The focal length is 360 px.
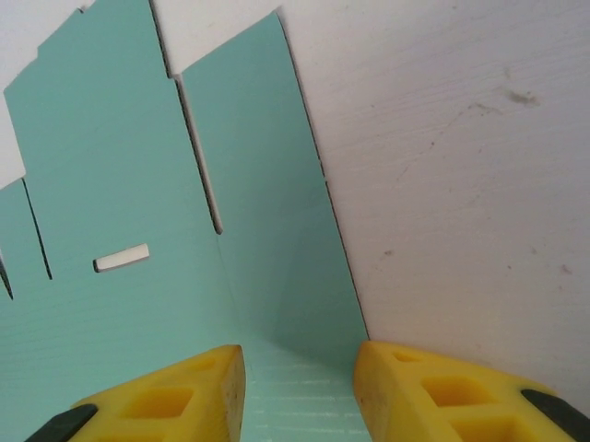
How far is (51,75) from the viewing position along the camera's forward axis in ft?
0.42

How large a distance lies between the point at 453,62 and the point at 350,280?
0.164ft

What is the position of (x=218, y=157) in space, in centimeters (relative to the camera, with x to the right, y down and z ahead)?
(-2.1, -1.7, 9.6)

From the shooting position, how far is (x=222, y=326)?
0.10m

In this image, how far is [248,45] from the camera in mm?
90

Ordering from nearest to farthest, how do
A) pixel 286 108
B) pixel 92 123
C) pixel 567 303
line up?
1. pixel 567 303
2. pixel 286 108
3. pixel 92 123

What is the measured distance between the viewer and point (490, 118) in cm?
6.7

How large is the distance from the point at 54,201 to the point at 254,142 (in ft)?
0.32

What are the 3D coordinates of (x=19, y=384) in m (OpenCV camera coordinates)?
(-0.136, 0.080, 0.175)

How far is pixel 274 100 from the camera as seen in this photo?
88 mm

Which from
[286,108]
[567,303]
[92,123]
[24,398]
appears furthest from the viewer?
[24,398]

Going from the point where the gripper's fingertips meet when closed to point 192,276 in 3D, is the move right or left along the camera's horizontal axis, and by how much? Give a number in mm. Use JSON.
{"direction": "left", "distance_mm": 32}

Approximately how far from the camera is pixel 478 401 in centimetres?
6.6

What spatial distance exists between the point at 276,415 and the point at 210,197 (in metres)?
0.06

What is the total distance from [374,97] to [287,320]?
2.25 inches

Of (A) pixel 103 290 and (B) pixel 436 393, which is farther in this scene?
(A) pixel 103 290

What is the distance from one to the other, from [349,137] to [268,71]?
0.089ft

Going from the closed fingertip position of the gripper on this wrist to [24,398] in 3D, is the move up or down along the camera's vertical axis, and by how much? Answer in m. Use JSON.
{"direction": "down", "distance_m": 0.051}

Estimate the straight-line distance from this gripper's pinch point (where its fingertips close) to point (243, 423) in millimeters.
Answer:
30

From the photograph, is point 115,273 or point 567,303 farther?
point 115,273

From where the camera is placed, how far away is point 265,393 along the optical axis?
0.10m

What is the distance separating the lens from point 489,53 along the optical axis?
0.216 ft

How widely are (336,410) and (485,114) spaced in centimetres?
7.4

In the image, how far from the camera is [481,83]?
6.7 centimetres

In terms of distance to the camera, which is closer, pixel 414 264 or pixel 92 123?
pixel 414 264

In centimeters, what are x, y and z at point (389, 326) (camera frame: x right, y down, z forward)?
(2.1, 2.4, 8.1)

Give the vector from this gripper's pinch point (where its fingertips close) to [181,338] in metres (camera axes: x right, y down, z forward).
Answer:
(-0.037, 0.001, 0.019)
